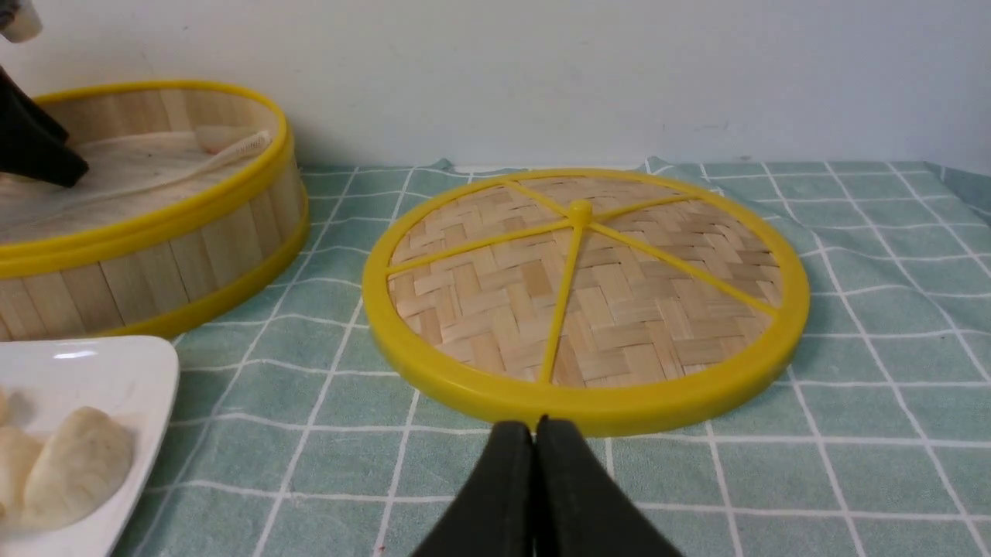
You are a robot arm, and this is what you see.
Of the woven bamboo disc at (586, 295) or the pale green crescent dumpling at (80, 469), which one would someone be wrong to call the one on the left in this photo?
the woven bamboo disc
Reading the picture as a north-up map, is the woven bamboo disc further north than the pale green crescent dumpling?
yes
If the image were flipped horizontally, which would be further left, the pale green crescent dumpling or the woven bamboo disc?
the woven bamboo disc
